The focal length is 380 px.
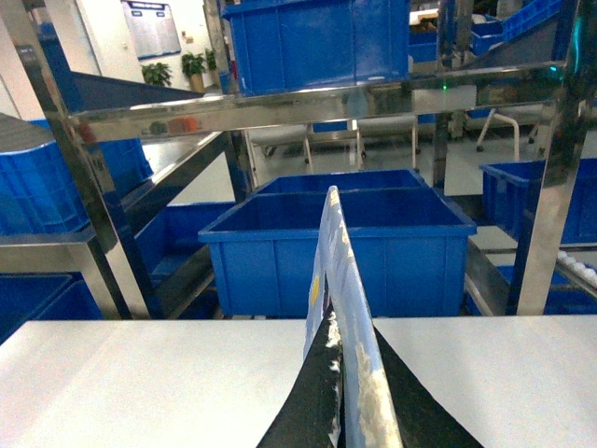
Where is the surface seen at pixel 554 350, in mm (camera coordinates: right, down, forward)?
(334, 160, 500)

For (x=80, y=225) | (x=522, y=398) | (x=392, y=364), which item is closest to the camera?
(x=392, y=364)

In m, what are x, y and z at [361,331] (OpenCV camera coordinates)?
(0.012, 0.022, 0.081)

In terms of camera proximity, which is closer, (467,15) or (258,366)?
(258,366)

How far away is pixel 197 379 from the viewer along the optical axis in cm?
53.7

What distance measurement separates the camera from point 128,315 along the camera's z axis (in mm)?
711

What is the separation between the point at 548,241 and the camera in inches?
19.76

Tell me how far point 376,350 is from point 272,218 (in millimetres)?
931

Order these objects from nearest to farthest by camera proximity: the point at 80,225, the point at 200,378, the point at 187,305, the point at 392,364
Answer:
the point at 392,364 < the point at 200,378 < the point at 80,225 < the point at 187,305

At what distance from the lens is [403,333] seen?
0.558 m

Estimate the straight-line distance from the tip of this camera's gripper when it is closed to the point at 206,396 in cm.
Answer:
47.8

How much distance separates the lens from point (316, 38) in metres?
0.697

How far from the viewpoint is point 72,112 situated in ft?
1.708

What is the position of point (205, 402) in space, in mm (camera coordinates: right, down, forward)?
(-136, 229, 499)

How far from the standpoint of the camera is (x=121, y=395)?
527 millimetres

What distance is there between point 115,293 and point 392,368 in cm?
71.1

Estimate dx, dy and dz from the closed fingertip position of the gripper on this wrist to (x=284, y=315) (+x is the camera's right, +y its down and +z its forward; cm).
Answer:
(-5.2, 13.3, 60.3)

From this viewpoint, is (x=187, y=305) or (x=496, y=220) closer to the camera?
(x=187, y=305)

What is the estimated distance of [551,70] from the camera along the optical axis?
407 mm

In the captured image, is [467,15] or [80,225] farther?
[467,15]

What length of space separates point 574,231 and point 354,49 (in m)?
0.708

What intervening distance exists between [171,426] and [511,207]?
0.943 metres

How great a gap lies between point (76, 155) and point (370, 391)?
23.88 inches

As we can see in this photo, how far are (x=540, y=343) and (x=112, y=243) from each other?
664 mm

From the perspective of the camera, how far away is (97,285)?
26.20 inches

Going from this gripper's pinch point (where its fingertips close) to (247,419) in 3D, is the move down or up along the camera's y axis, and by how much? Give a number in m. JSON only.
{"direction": "down", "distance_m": 0.214}

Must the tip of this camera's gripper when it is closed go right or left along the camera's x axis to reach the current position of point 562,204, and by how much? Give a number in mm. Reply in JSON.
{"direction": "right", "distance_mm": 317}
